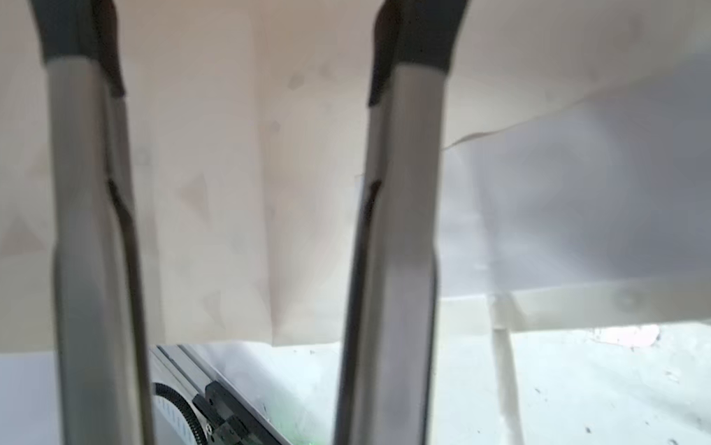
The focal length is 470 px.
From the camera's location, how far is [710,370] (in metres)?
0.169

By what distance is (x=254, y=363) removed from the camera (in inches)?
13.55

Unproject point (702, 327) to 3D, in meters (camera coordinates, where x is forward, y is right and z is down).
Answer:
(0.167, 0.096, 0.028)

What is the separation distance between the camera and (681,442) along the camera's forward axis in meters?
0.179

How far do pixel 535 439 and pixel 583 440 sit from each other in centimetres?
1.8

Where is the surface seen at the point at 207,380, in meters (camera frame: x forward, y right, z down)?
(0.407, -0.134, 0.134)

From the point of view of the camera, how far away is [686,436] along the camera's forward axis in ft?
0.584

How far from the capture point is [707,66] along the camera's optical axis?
0.147 metres

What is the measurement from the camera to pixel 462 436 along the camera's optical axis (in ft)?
0.769

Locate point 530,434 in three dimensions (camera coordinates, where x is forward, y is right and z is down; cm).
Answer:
(21.2, 6.5, 7.9)

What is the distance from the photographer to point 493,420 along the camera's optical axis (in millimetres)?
222

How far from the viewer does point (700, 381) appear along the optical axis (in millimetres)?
171

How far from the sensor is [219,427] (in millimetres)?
364
